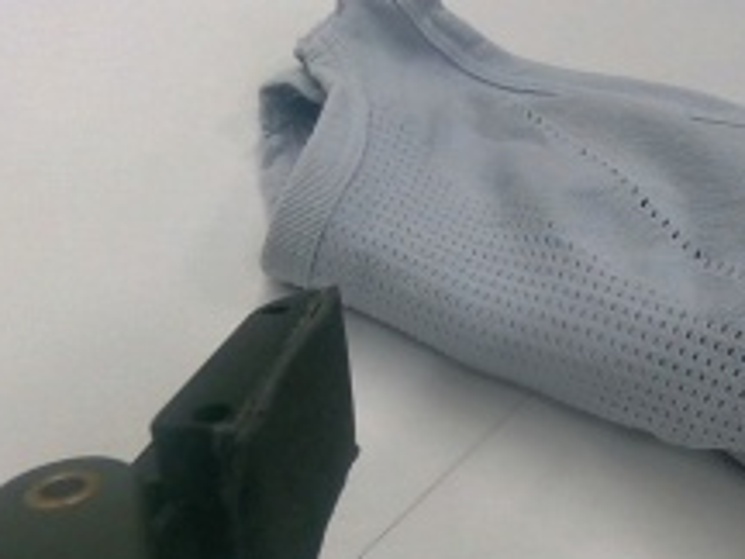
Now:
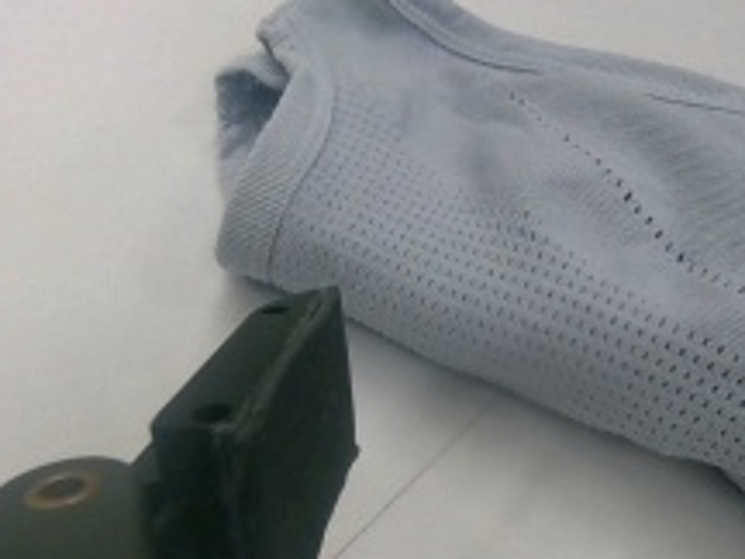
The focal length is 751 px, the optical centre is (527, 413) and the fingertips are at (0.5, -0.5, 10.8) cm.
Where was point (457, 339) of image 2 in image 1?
[488, 340]
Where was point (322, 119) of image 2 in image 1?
[359, 134]
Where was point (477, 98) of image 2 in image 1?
[497, 118]
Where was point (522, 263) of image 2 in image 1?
[550, 269]
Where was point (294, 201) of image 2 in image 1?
[337, 211]
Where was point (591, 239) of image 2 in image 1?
[612, 243]
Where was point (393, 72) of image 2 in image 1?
[421, 93]
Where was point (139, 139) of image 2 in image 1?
[186, 146]
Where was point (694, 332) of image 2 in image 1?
[713, 321]
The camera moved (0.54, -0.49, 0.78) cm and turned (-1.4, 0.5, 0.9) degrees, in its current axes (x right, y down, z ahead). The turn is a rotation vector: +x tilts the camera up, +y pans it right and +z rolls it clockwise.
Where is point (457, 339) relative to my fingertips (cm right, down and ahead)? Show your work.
Same point in image 1: (488, 340)
Lens distortion: small
Without the rotation = (488, 340) rotated by (1.4, -0.5, -0.9) degrees = (480, 322)
Shift in x = 480 - 457 = 23 px
Pixels from centre = 480 - 527 = -47 px
Depth = (focal length * move right - pixels from centre * move ahead) / shift = (751 * 0.54 - (-47) * 0.78) / 23 = (405.54 - (-36.66)) / 23 = 442.2 / 23 = 19.2 cm
Right of the camera = (x - centre x) * depth / focal length = (457 - 527) * 19.2 / 751 = -1.8 cm
Down from the camera = (y - centre y) * depth / focal length = (339 - 413) * 19.2 / 751 = -1.9 cm
Offset = (right, down, depth) - fingertips = (-1.8, -1.9, 19.2) - (0.5, -0.5, 10.8) = (-2.3, -1.4, 8.4) cm
Would the fingertips close on that exact spot? no
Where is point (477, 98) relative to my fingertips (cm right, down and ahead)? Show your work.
Same point in image 1: (497, 118)
Lens distortion: small
Without the rotation = (497, 118) rotated by (1.4, -0.5, -0.9) degrees = (485, 97)
Shift in x = 485 - 477 = 8 px, too small to triangulate
Depth by eye: about 22.3 cm
Right of the camera = (x - centre x) * depth / focal length = (477 - 527) * 22.3 / 751 = -1.5 cm
Down from the camera = (y - centre y) * depth / focal length = (98 - 413) * 22.3 / 751 = -9.4 cm
Offset = (right, down, depth) - fingertips = (-1.5, -9.4, 22.3) - (0.5, -0.5, 10.8) = (-2.0, -8.9, 11.5) cm
Would the fingertips close on that exact spot? no
